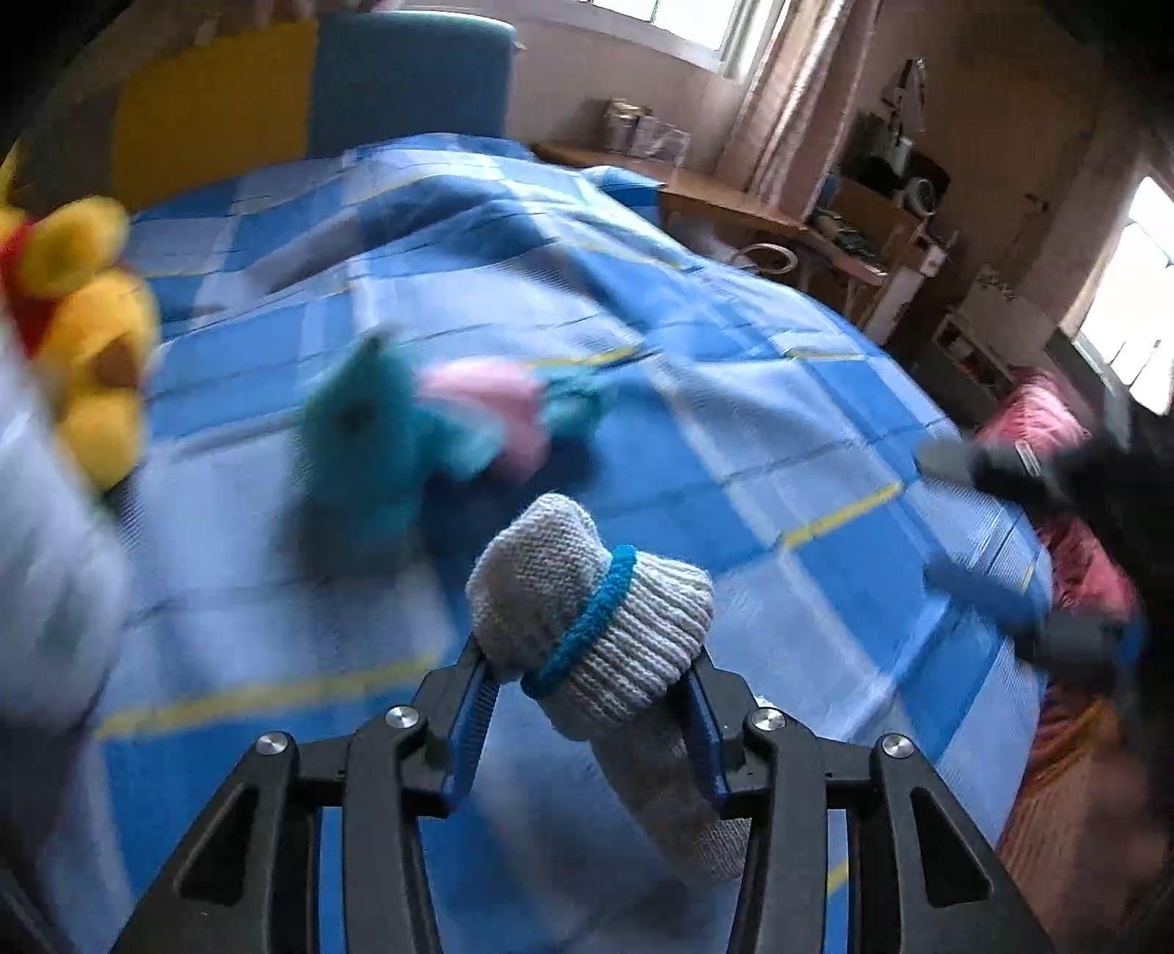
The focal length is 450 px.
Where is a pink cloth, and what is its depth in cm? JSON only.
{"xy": [495, 385], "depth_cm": 18.0}
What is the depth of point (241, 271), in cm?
31.7
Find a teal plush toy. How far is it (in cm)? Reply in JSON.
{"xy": [381, 428], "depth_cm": 15.0}
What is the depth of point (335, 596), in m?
0.15
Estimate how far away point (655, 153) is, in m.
0.96
